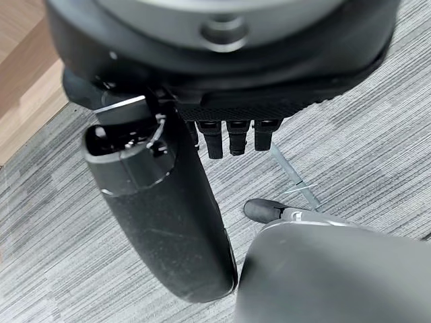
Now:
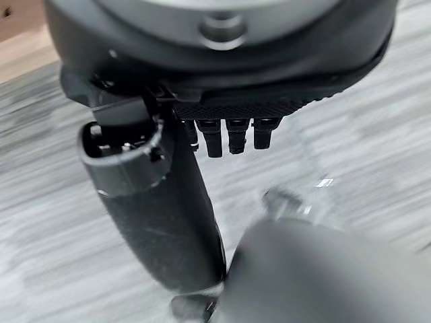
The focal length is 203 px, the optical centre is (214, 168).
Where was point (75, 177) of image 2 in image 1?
[90, 227]
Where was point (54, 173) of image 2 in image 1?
[74, 227]
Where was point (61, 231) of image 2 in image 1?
[92, 275]
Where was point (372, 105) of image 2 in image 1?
hidden
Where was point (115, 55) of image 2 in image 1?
on the gripper
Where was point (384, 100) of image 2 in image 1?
hidden
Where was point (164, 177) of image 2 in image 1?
on the gripper
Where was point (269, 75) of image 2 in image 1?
on the gripper
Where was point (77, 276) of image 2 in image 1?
[113, 310]
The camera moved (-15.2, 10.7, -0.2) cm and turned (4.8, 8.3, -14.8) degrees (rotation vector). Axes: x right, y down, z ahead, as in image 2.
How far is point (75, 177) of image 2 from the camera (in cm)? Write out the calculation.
Same point in image 1: (90, 227)
Lens distortion: small
Corrected for the turn = (90, 227) rotated by (-4.8, -8.3, 14.8) degrees = (26, 211)
Parallax in x = 26 - 75 = -49 px
Pixels from centre = 26 - 214 = -188 px
Depth = (focal length * move right - pixels from centre * move ahead) / parallax = (203 * (-15.2) - (-188) * (-0.2)) / (-49) = (-3085.6 - 37.6) / (-49) = -3123.2 / (-49) = 63.7 cm
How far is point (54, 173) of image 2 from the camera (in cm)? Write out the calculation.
Same point in image 1: (74, 227)
Lens distortion: small
Corrected for the turn = (74, 227) rotated by (-4.8, -8.3, 14.8) degrees = (6, 207)
Parallax in x = 6 - 54 = -48 px
Pixels from centre = 6 - 214 = -208 px
Depth = (focal length * move right - pixels from centre * move ahead) / parallax = (203 * (-15.2) - (-208) * (-0.2)) / (-48) = (-3085.6 - 41.6) / (-48) = -3127.2 / (-48) = 65.1 cm
